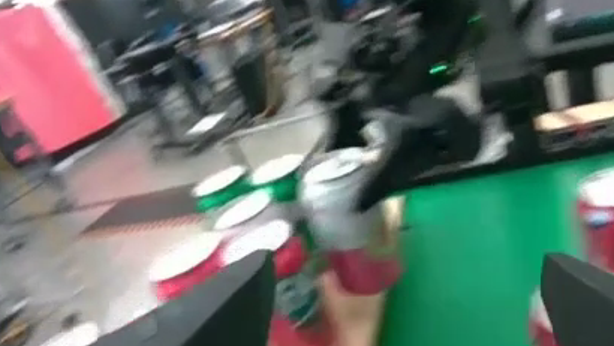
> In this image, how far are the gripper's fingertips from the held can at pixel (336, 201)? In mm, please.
about 278 millimeters
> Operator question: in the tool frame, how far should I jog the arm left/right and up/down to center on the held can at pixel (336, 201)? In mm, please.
34 millimeters left and 87 millimeters down
